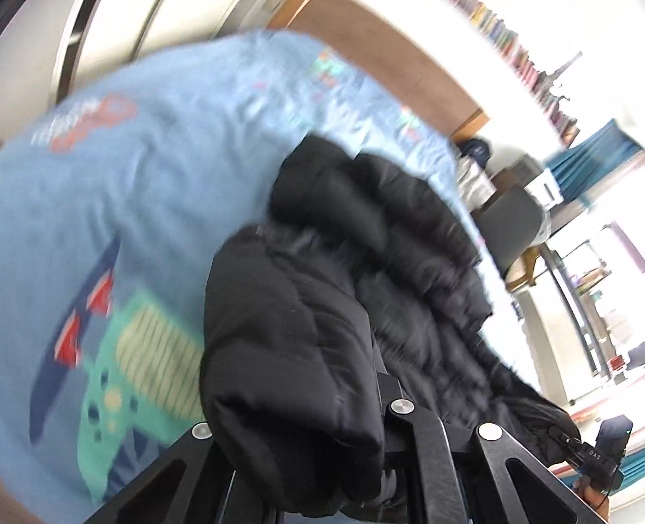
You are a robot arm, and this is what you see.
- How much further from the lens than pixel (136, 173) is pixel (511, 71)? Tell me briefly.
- 1.014 meters, approximately.
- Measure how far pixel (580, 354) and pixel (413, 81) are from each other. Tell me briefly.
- ~2.274 meters
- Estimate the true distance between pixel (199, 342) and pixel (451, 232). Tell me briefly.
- Around 0.376 meters.
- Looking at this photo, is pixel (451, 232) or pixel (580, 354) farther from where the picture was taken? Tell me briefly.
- Pixel (580, 354), by depth.
